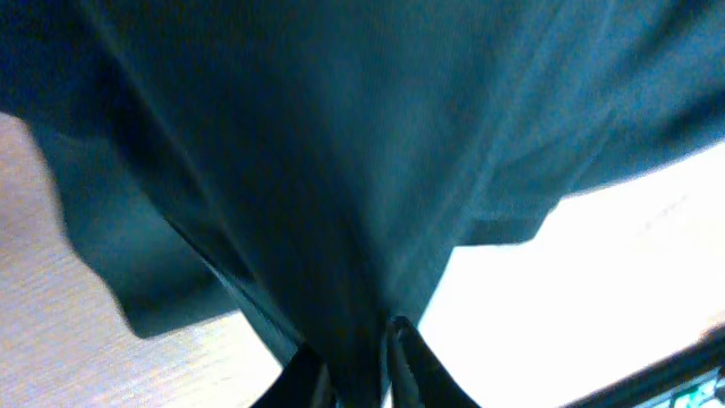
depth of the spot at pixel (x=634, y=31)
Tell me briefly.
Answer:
Its depth is about 0.158 m.
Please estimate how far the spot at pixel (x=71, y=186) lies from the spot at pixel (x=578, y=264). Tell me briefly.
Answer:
Around 0.264 m, point to point.
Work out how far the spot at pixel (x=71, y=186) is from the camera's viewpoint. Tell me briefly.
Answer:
0.139 m from the camera.
